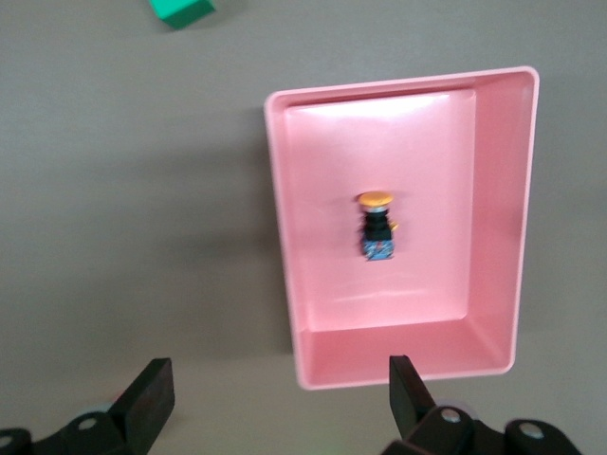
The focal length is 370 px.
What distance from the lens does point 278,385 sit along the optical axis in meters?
0.541

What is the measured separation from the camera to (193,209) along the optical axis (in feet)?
1.507

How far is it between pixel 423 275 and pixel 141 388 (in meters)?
0.418

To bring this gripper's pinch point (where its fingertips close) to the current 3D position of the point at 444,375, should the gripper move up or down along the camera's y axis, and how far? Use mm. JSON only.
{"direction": "down", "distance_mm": 108}

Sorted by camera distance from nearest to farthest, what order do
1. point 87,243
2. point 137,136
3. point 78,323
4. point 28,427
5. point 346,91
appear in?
1. point 346,91
2. point 137,136
3. point 87,243
4. point 78,323
5. point 28,427

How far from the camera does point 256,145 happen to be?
436 mm

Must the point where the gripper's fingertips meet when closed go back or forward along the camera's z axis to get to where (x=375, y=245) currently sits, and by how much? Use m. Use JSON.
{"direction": "forward", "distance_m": 0.277}

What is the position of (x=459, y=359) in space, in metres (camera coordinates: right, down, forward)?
(0.183, 0.156, 0.434)

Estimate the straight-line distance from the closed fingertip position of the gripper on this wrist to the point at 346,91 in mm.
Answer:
266

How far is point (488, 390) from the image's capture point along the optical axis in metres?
0.543

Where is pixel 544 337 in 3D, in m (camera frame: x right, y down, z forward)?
(0.338, 0.154, 0.515)

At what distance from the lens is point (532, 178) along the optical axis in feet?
1.464

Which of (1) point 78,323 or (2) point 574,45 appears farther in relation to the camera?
(1) point 78,323

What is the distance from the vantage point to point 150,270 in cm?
48.4

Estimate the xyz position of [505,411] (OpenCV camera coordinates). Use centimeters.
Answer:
(30.6, 28.0, 55.6)

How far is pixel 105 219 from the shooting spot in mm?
463

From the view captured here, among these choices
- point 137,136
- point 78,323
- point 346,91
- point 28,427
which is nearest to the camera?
point 346,91

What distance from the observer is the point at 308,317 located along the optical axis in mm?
502

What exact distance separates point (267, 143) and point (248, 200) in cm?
7.4

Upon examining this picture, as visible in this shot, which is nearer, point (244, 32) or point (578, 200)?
point (244, 32)

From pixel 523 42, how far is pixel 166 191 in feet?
1.459

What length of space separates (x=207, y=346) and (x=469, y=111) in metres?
0.459

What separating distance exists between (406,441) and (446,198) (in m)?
0.403

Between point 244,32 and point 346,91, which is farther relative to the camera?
point 244,32

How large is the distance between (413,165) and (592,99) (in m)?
0.213

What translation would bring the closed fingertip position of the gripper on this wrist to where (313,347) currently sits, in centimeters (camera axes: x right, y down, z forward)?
(2.1, 9.5, 31.5)

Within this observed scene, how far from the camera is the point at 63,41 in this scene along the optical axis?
15.76 inches
